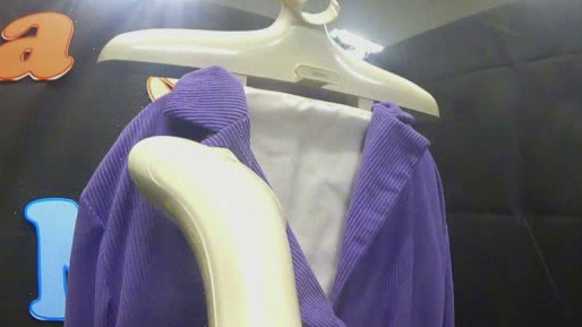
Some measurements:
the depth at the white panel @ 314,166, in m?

0.329 m.

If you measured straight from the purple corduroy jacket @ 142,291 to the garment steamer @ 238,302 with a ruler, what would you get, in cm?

15.0 cm.

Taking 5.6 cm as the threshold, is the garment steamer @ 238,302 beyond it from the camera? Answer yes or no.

Yes.

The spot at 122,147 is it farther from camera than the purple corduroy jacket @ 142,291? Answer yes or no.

Yes.

